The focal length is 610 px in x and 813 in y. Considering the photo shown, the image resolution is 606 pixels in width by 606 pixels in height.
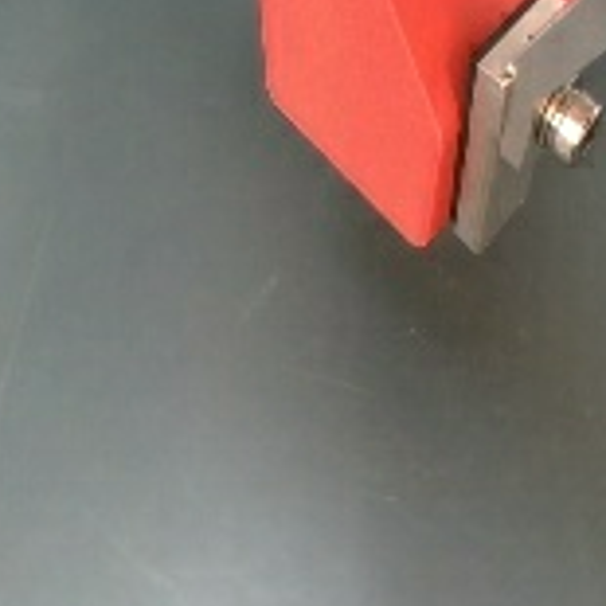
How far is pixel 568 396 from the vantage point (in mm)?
166

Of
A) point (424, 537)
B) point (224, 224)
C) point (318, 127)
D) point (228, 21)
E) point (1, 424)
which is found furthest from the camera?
point (228, 21)

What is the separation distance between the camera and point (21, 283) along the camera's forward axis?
200 millimetres

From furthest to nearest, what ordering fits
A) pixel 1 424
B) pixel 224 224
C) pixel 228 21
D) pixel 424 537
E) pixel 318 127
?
1. pixel 228 21
2. pixel 224 224
3. pixel 1 424
4. pixel 424 537
5. pixel 318 127

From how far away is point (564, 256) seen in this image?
18.5 cm

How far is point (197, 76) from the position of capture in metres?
0.233

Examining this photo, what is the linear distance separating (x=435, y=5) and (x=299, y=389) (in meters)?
0.095

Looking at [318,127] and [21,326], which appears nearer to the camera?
[318,127]

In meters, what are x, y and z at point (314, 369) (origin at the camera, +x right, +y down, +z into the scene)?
(0.004, 0.014, 0.177)

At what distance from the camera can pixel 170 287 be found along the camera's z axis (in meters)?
0.194

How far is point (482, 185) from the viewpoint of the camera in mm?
111

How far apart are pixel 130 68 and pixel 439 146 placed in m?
0.166

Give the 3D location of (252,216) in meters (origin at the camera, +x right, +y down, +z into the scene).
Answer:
(-0.016, -0.022, 0.202)

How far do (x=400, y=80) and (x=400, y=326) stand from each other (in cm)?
8.3

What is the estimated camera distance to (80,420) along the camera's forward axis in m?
0.178

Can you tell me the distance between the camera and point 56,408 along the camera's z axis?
7.09 inches

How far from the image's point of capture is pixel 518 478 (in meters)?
0.158

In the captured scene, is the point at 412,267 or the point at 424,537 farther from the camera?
the point at 412,267

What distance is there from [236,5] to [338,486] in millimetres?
159

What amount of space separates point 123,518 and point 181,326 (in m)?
0.043

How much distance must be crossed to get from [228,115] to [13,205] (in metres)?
0.075

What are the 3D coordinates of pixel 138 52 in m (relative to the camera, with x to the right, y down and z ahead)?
(-0.064, -0.074, 0.241)
